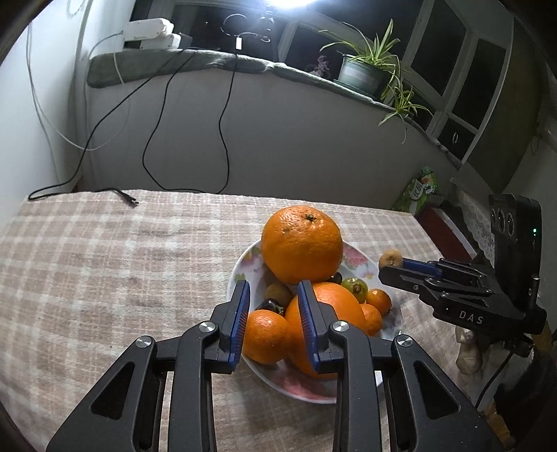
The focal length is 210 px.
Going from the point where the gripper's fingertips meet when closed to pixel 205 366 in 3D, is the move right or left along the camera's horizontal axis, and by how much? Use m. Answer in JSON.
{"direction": "left", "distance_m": 0.025}

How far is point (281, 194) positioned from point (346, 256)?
45.9 cm

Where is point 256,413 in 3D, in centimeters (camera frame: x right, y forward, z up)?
(-1.4, 11.9, -14.0)

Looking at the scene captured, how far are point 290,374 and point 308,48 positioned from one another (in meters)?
1.38

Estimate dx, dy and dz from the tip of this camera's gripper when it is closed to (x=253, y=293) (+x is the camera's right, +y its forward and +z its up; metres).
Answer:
(-0.018, 0.049, -0.019)

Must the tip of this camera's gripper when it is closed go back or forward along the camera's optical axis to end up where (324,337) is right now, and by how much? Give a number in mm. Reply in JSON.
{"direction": "back", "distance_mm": 56}

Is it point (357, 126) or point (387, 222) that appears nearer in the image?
point (387, 222)

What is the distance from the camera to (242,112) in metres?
0.45

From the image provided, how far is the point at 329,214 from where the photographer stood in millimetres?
340

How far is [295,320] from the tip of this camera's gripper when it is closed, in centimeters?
3.2

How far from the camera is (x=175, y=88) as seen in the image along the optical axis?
13.87 inches

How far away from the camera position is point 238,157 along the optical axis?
53.5 centimetres

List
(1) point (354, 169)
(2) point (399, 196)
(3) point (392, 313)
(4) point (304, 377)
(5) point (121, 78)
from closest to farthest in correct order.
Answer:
(4) point (304, 377), (3) point (392, 313), (5) point (121, 78), (1) point (354, 169), (2) point (399, 196)

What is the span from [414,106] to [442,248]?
60.4 cm

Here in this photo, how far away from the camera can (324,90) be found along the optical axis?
0.45 meters

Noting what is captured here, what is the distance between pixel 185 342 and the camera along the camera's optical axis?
0.07 metres

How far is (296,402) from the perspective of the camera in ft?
0.43

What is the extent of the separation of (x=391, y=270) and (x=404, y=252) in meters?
0.20

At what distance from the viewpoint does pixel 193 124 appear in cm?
43.0

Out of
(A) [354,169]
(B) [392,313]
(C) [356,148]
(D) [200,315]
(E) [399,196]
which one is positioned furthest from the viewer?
(E) [399,196]

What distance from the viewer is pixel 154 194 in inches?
10.13

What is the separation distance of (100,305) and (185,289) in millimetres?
88

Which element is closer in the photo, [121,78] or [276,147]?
[121,78]

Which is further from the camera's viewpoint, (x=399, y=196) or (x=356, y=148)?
(x=399, y=196)

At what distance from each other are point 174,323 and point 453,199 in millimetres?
1408

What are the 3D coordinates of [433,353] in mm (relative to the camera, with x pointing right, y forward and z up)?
(208, 188, -161)

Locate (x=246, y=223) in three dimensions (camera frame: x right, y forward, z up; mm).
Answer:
(-36, 269, 10)
